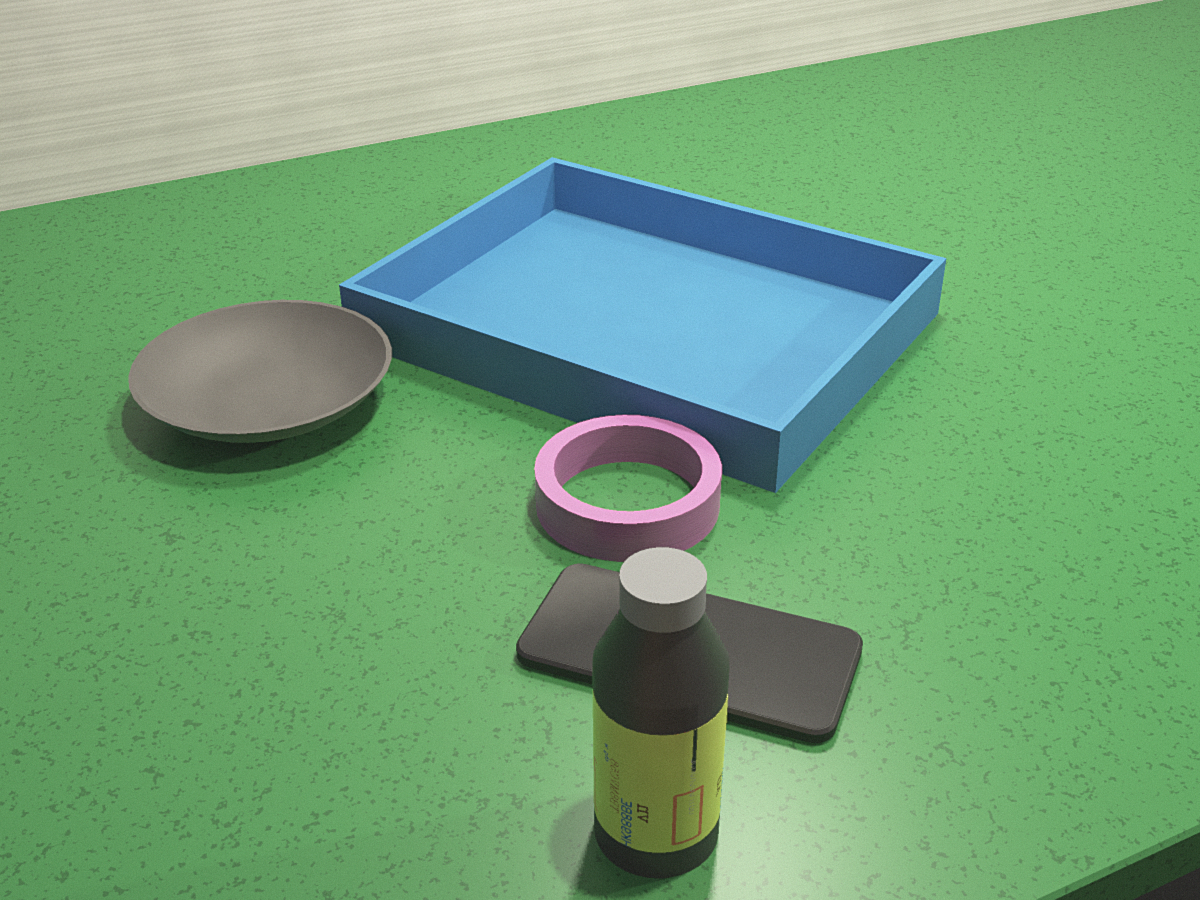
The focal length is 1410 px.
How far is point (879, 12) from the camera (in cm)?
128.1
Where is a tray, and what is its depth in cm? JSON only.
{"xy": [654, 311], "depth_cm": 89.4}
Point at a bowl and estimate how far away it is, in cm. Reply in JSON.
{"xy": [260, 370], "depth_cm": 83.5}
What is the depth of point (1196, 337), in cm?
87.0
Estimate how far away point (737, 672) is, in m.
0.617
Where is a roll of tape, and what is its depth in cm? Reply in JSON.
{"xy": [627, 446], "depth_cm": 75.7}
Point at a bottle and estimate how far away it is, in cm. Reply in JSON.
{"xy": [659, 719], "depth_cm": 48.8}
